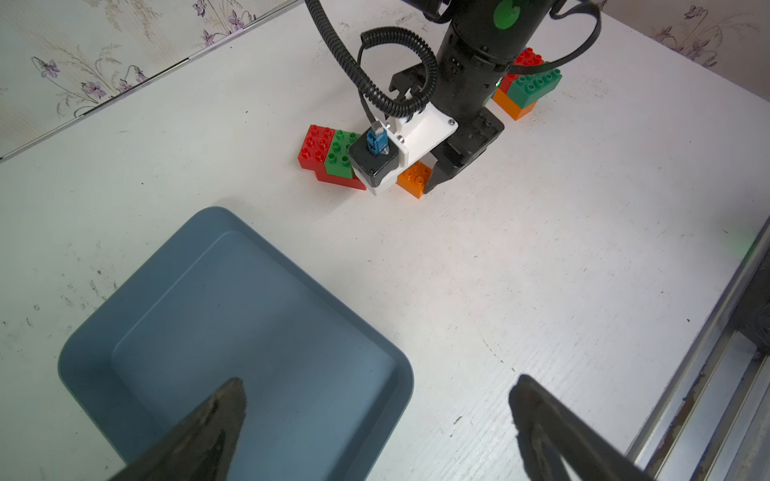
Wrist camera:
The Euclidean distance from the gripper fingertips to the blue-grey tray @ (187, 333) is 0.27 meters.
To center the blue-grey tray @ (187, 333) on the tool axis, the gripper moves 0.20 meters to the left and 0.12 meters down.
